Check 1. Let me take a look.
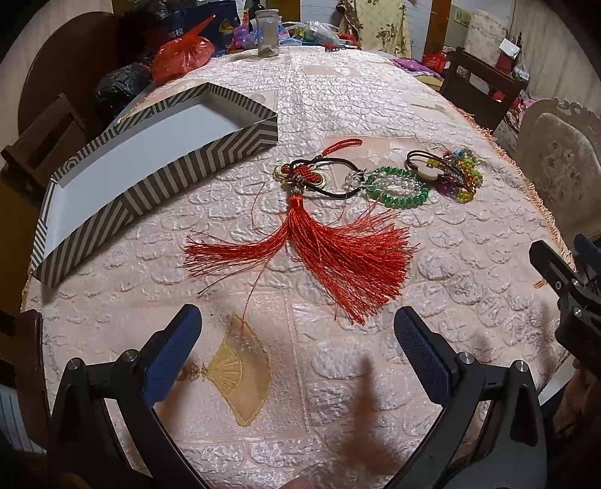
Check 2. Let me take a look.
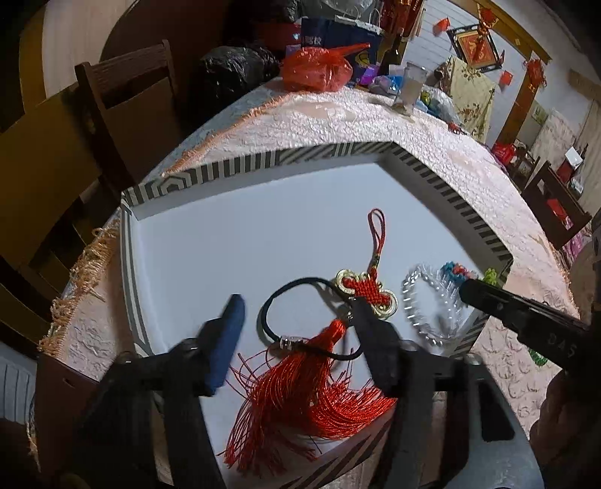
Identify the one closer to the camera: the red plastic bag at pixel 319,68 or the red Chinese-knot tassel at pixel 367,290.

red Chinese-knot tassel

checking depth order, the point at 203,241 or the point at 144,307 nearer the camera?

point at 144,307

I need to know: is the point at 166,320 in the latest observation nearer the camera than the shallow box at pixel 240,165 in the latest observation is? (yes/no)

yes

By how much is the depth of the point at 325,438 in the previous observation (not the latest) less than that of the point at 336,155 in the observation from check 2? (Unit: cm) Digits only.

14.8

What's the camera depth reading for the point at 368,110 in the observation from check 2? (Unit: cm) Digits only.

49.5

